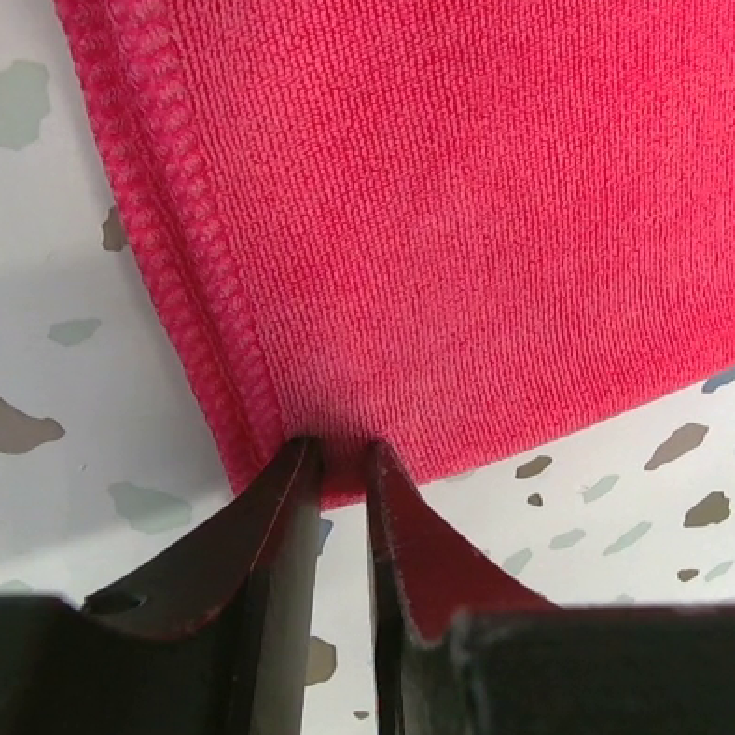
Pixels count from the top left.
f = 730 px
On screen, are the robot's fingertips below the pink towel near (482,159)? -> yes
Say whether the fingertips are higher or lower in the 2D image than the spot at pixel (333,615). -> higher
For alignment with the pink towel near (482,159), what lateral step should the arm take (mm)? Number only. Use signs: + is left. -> -27
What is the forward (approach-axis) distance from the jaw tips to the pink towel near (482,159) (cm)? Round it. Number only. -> 3
